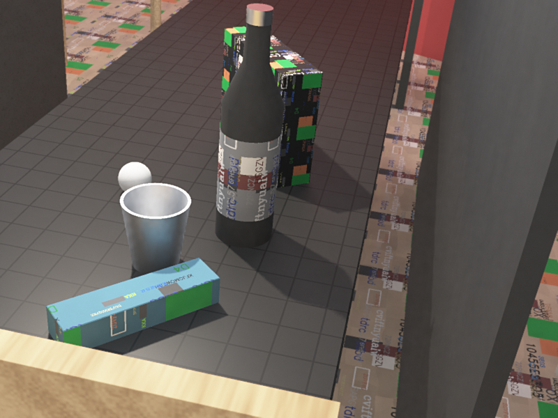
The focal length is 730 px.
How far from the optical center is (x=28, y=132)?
3.851ft

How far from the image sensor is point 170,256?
0.863m

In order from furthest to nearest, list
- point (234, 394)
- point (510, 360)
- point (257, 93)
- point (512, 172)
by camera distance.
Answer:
point (257, 93)
point (512, 172)
point (510, 360)
point (234, 394)

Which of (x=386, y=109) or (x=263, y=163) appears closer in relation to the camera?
(x=263, y=163)

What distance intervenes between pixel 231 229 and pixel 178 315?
16.1cm

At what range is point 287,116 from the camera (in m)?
1.029

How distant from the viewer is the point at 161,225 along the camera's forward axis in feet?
2.711

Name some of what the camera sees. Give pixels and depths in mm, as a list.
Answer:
- cup (155,233): 832 mm
- bottle (250,141): 863 mm
- box (133,304): 766 mm
- ball (134,175): 1002 mm

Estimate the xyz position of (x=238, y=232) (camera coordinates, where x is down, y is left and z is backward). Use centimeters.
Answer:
(3.0, 5.2, -92.9)

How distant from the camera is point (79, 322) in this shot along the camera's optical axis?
2.412 ft

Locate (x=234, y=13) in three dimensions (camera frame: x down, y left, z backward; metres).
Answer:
(-0.498, 0.114, -1.855)

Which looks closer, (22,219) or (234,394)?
(234,394)

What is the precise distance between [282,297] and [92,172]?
390 millimetres

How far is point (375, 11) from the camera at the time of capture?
6.533 feet

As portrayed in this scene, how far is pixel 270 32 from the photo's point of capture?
0.830m

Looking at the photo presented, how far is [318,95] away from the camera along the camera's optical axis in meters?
1.034

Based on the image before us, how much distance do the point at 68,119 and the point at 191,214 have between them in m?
0.362

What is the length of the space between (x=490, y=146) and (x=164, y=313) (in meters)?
0.417
